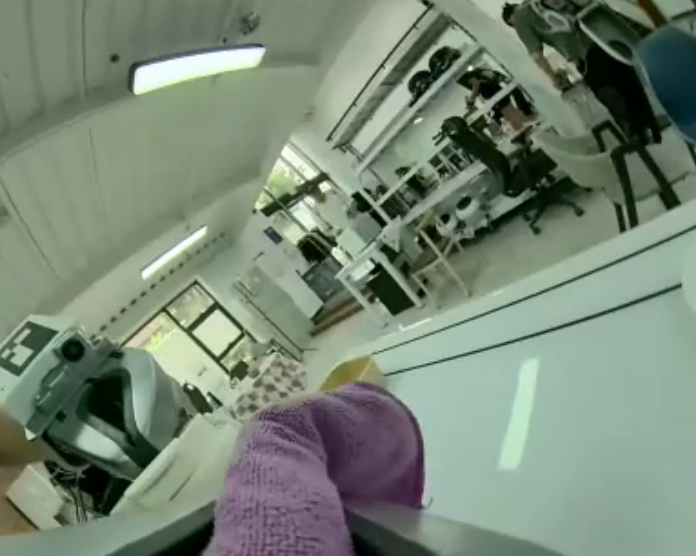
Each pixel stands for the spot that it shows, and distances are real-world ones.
The estimated distance from point (68, 155) to point (451, 126) is 348 cm.
The camera sees point (37, 195) at a depth of 148 cm.
The straight-line distance between point (182, 119) and point (237, 164) is 182 cm.
Comparing point (113, 135) with point (68, 155), the object at greater depth is point (113, 135).
The z-distance from the camera to point (451, 126) is 271 cm.
The actual distance between point (113, 135) and point (124, 120) is close to 17 cm.
The camera is separated from point (182, 119) by 264 cm.
Point (237, 164) has a depth from the camera of 445 cm.
